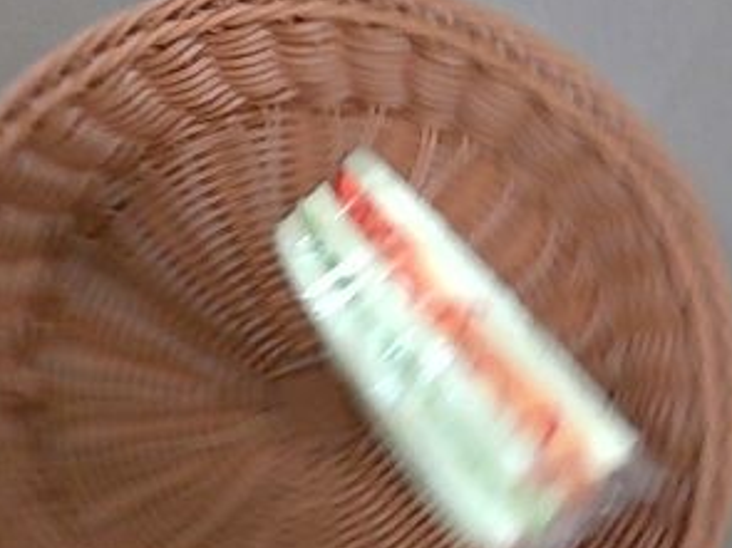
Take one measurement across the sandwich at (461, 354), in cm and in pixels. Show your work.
True size ~ 5.5 cm
Opposite edges: (379, 430), (519, 303)
Size in pixels = sqrt((519 - 379)**2 + (430 - 303)**2) = 189 px
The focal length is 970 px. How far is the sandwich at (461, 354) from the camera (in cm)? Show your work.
Distance = focal length * true size / size in pixels = 970 * 5.5 / 189 = 28.2 cm
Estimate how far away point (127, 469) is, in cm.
37.0
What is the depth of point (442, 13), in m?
0.303
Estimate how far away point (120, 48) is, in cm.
30.7
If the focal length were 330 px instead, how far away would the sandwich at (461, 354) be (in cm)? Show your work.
Distance = focal length * true size / size in pixels = 330 * 5.5 / 189 = 9.6 cm
